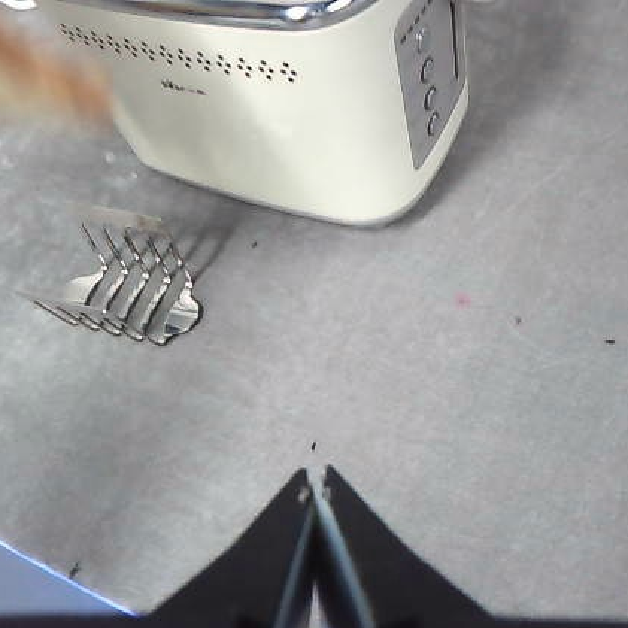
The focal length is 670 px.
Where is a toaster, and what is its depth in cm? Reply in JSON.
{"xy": [322, 108], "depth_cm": 36.8}
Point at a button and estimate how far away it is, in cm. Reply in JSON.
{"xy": [421, 36], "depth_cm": 36.6}
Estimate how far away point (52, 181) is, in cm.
57.9
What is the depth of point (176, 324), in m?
0.478
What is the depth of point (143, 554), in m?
0.409
